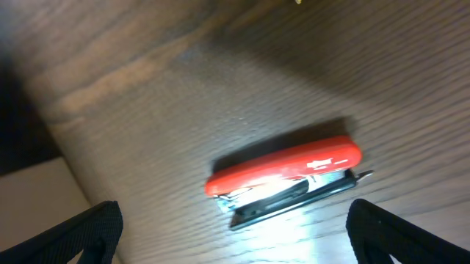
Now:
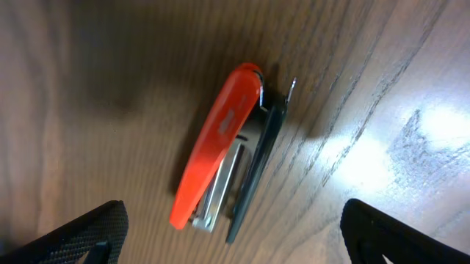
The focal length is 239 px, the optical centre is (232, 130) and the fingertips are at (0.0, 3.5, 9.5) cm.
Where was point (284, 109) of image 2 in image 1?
[353, 184]
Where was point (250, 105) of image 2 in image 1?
[345, 166]
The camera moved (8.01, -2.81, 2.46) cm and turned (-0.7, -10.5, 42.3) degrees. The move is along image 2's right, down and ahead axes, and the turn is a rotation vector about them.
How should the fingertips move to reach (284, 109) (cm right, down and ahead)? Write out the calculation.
Same point in image 1: (353, 184)
Lens distortion: small
Without the rotation = (353, 184) rotated by (0.7, 10.5, -42.3) degrees = (415, 63)
Parallax in x = 415 - 284 = 131 px
Pixels from centre = 415 - 232 = 183 px
Depth = (focal length · move right - pixels from centre · move ahead) / parallax = (239 · 8.01 - 183 · 2.46) / 131 = (1914.39 - 450.18) / 131 = 1464.21 / 131 = 11.2 cm
Right of the camera = (x - centre x) · depth / focal length = (284 - 232) · 11.2 / 239 = 2.4 cm
Down from the camera = (y - centre y) · depth / focal length = (109 - 130) · 11.2 / 239 = -1.0 cm
Offset = (right, down, depth) - fingertips = (2.4, -1.0, 11.2) - (0.0, 3.5, 9.5) = (2.4, -4.5, 1.7) cm
Is that point where the fingertips would close? no
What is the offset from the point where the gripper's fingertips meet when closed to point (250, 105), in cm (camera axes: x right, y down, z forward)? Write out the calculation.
Same point in image 1: (345, 166)
Lens distortion: small
Without the rotation = (345, 166) rotated by (0.7, 10.5, -42.3) degrees = (394, 55)
Parallax in x = 394 - 250 = 144 px
Pixels from centre = 394 - 232 = 162 px
Depth = (focal length · move right - pixels from centre · move ahead) / parallax = (239 · 8.01 - 162 · 2.46) / 144 = (1914.39 - 398.52) / 144 = 1515.87 / 144 = 10.5 cm
Right of the camera = (x - centre x) · depth / focal length = (250 - 232) · 10.5 / 239 = 0.8 cm
Down from the camera = (y - centre y) · depth / focal length = (105 - 130) · 10.5 / 239 = -1.1 cm
Offset = (right, down, depth) - fingertips = (0.8, -1.1, 10.5) - (0.0, 3.5, 9.5) = (0.8, -4.6, 1.0) cm
Is that point where the fingertips would close? no
